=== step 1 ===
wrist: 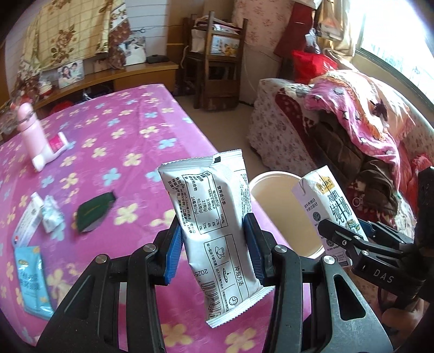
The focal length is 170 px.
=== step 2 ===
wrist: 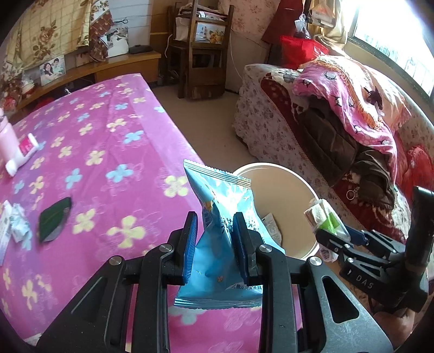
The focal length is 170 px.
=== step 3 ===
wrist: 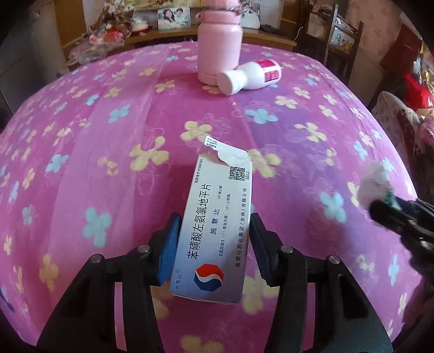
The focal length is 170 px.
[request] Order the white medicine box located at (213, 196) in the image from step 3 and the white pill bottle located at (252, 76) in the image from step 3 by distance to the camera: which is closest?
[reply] The white medicine box.
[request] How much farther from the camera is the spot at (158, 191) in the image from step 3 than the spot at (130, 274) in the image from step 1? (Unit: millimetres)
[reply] 89 mm.
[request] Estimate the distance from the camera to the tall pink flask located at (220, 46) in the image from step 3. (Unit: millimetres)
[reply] Approx. 186 mm.
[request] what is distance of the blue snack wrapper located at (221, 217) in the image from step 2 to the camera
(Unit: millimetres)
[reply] Approx. 109 mm.
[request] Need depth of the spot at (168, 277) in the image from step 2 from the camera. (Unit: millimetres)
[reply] Approx. 63 mm.
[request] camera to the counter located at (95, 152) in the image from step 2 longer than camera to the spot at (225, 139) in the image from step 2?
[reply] No.
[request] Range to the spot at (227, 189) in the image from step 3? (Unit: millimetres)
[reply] Approx. 122 mm.
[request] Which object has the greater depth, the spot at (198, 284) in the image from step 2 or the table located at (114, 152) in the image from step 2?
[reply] The table located at (114, 152) in the image from step 2.
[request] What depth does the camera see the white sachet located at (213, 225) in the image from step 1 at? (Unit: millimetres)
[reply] Approx. 107 mm.
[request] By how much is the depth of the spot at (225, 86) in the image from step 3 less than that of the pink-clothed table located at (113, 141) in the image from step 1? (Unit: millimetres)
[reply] 120 mm.
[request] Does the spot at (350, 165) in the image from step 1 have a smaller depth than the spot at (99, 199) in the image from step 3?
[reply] No.
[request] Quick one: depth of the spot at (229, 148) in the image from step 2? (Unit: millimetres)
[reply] Approx. 1004 mm.
